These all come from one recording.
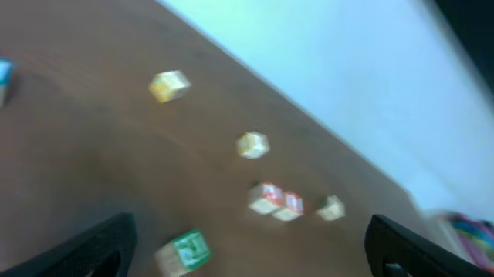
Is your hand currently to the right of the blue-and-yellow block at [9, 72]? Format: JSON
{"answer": true}
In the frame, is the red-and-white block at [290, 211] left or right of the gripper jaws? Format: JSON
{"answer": "right"}
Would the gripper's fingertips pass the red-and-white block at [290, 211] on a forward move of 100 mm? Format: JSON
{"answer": false}
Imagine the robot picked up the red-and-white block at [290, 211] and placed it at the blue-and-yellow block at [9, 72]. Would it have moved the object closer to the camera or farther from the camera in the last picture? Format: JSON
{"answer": "closer"}
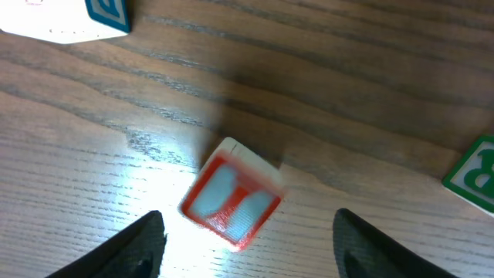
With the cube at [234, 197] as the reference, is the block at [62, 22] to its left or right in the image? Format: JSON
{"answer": "left"}
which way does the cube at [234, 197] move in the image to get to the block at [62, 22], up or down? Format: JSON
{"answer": "up"}
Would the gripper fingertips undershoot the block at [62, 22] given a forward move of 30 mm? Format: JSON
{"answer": false}
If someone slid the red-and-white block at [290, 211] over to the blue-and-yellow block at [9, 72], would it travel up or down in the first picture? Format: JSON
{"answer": "up"}
